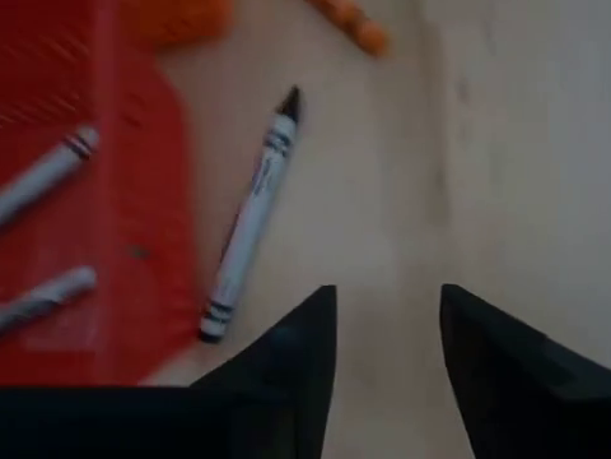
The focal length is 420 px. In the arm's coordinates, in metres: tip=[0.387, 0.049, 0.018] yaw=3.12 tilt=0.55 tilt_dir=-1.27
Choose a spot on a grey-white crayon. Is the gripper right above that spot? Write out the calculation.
Grey-white crayon: pixel (59, 163)
Spot straight below the gripper: (396, 300)
Offset right in the image ≈ -0.122 m
Offset up in the image ≈ 0.048 m
Image right, in the arm's axes = (cos(yaw), sin(yaw)) = (cos(3.12), sin(3.12)) = (-1.000, 0.022)
Image up, in the arm's axes = (-sin(yaw), cos(yaw)) = (-0.022, -1.000)
Move = offset right · image right + offset up · image up = -0.122 · (-1.000, 0.022) + 0.048 · (-0.022, -1.000) = (0.121, -0.051) m
Goal = tip + move = (0.387, 0.049) + (0.121, -0.051) = (0.508, -0.002) m
Distance to move = √(0.121² + (-0.051)²) = 0.131 m
Lined up (within 0.02 m)? 0.131 ≥ 0.02, so no
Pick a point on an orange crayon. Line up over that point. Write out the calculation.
Orange crayon: pixel (362, 36)
Spot straight below the gripper: (396, 300)
Offset right in the image ≈ -0.010 m
Offset up in the image ≈ 0.089 m
Image right, in the arm's axes = (cos(yaw), sin(yaw)) = (cos(3.12), sin(3.12)) = (-1.000, 0.022)
Image up, in the arm's axes = (-sin(yaw), cos(yaw)) = (-0.022, -1.000)
Move = offset right · image right + offset up · image up = -0.010 · (-1.000, 0.022) + 0.089 · (-0.022, -1.000) = (0.008, -0.089) m
Goal = tip + move = (0.387, 0.049) + (0.008, -0.089) = (0.395, -0.040) m
Distance to move = √(0.008² + (-0.089)²) = 0.089 m
Lined up before moving (within 0.02 m)? 0.089 ≥ 0.02, so no
